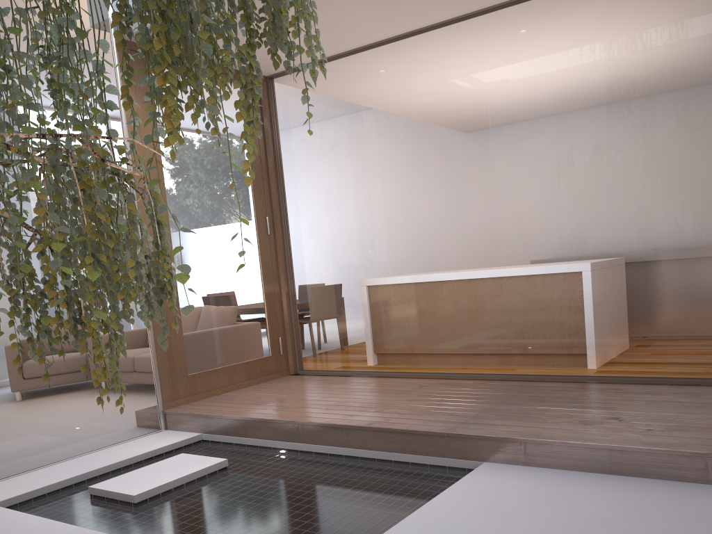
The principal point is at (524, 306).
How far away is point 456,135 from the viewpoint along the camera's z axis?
402 cm

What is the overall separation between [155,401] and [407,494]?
2354mm

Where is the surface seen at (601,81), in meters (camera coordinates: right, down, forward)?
(0.46, -1.36, 3.52)

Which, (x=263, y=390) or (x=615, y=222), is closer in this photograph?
(x=615, y=222)

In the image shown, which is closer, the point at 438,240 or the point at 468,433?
the point at 468,433

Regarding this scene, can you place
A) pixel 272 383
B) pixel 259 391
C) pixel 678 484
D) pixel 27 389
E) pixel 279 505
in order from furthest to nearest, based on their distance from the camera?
pixel 272 383 > pixel 259 391 > pixel 27 389 > pixel 279 505 > pixel 678 484

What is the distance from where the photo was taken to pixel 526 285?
3.91 metres

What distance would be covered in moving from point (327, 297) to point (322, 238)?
476mm

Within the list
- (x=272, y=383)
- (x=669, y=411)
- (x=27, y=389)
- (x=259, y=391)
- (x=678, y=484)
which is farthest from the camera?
(x=272, y=383)

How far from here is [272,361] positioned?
4794mm

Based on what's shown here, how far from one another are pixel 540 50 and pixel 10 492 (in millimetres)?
3783

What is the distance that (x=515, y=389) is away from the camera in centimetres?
372

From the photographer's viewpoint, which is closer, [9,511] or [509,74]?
[9,511]

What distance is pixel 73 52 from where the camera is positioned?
4.29 feet

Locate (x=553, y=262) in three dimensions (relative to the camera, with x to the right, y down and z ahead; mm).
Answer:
(210, -286, 3797)

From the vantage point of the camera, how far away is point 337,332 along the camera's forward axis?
472 centimetres

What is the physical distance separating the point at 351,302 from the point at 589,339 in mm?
2000

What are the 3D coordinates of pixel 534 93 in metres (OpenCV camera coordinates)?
(0.06, -1.36, 3.73)

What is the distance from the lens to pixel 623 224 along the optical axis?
3560 mm

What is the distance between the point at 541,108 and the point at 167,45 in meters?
2.70

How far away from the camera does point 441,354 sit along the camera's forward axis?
4284 mm

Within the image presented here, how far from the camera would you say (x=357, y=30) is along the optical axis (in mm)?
3997

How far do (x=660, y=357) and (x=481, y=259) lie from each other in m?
1.39
